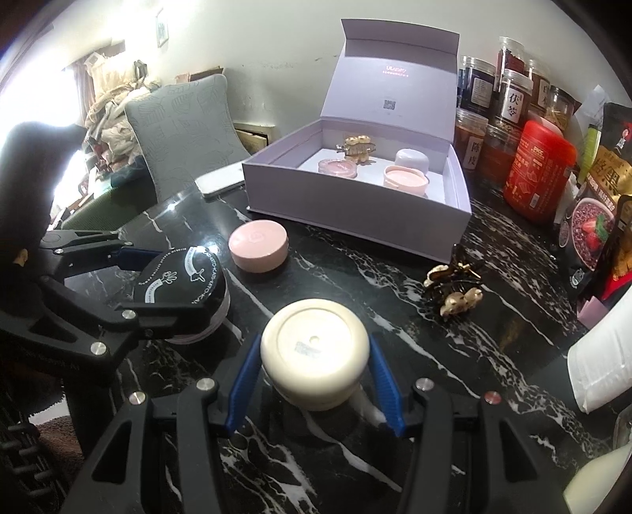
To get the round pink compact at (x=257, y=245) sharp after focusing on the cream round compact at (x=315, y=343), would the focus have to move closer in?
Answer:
no
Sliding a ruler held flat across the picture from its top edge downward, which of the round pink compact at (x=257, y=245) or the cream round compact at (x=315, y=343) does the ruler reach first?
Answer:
the round pink compact
